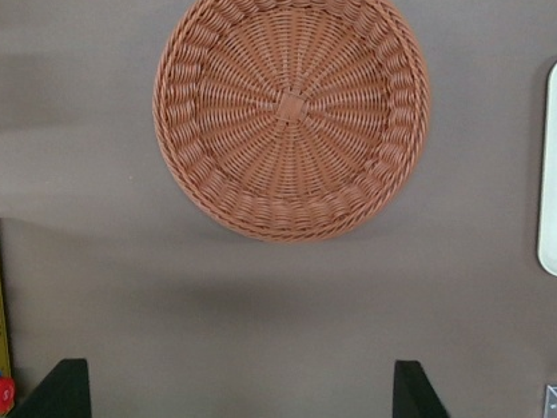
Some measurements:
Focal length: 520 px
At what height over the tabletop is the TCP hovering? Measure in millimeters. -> About 464 mm
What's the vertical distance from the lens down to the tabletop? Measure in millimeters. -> About 613 mm
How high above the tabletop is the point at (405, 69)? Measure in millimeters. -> About 48 mm
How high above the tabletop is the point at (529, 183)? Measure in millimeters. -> About 0 mm
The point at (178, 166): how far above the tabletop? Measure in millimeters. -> About 51 mm
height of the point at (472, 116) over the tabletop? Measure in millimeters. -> About 0 mm
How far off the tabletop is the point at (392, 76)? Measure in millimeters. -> About 29 mm
